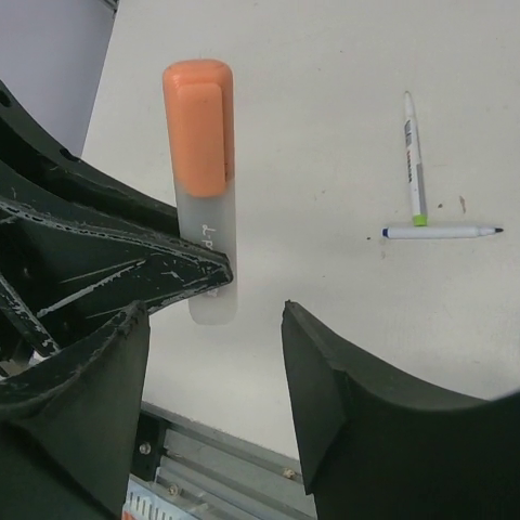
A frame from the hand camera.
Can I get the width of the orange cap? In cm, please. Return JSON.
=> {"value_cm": 2}
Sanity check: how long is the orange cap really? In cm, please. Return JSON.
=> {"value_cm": 5}
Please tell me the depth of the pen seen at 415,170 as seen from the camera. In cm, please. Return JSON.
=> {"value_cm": 36}
